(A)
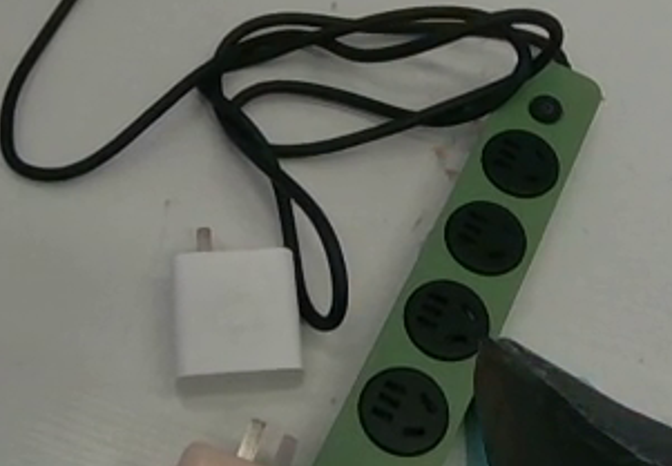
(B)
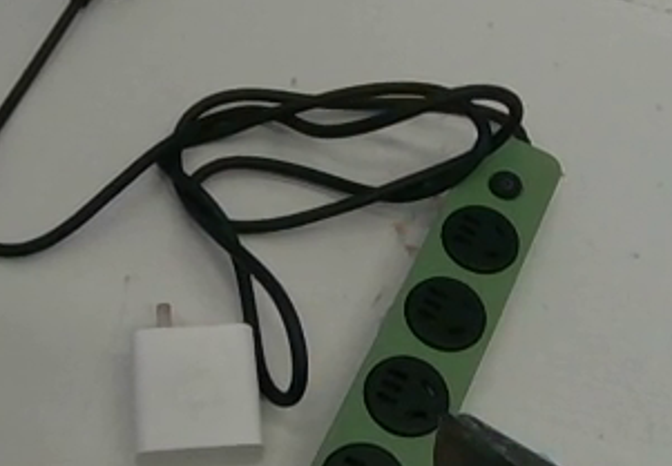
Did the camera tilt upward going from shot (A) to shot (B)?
Yes.
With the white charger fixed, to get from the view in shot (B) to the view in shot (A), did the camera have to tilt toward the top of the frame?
No.
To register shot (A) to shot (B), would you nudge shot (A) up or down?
Down.
